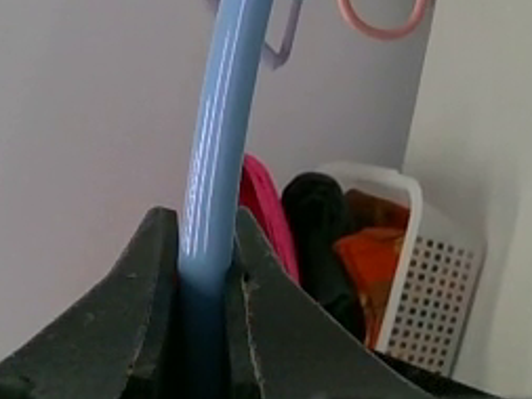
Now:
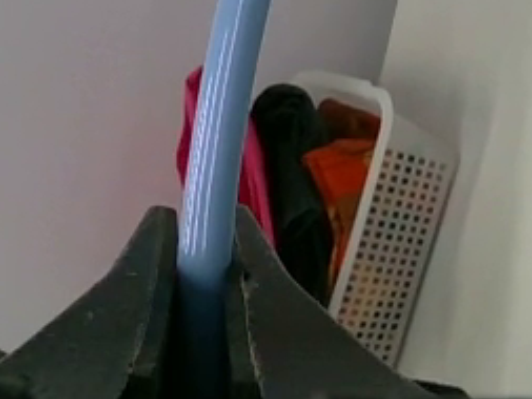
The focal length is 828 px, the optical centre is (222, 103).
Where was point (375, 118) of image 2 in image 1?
[402, 207]
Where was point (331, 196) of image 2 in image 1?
[362, 282]
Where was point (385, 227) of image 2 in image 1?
[416, 315]
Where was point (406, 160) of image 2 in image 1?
[436, 248]
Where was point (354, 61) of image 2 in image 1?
[376, 156]
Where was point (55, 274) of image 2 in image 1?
hidden
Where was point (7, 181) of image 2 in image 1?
[34, 268]
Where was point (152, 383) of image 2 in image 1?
on the gripper
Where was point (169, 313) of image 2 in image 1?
on the gripper
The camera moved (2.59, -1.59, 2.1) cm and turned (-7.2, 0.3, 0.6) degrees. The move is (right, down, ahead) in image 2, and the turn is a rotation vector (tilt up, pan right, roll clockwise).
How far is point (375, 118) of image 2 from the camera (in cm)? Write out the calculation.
Same point in image 1: (402, 207)
Lens distortion: small
Corrected for the turn = (402, 207) rotated by (7.2, -0.3, -0.6) degrees = (397, 101)
Shift in x = 397 - 375 = 22 px
Pixels from centre = 397 - 222 = 175 px
Depth = (focal length * move right - pixels from centre * move ahead) / shift = (828 * 2.59 - 175 * 2.1) / 22 = (2144.52 - 367.5) / 22 = 1777.02 / 22 = 80.8 cm
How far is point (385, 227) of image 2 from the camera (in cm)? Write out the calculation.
Same point in image 1: (416, 315)
Lens distortion: small
Corrected for the turn = (416, 315) rotated by (7.2, -0.3, -0.6) degrees = (409, 205)
Shift in x = 409 - 385 = 24 px
Pixels from centre = 409 - 222 = 187 px
Depth = (focal length * move right - pixels from centre * move ahead) / shift = (828 * 2.59 - 187 * 2.1) / 24 = (2144.52 - 392.7) / 24 = 1751.82 / 24 = 73.0 cm
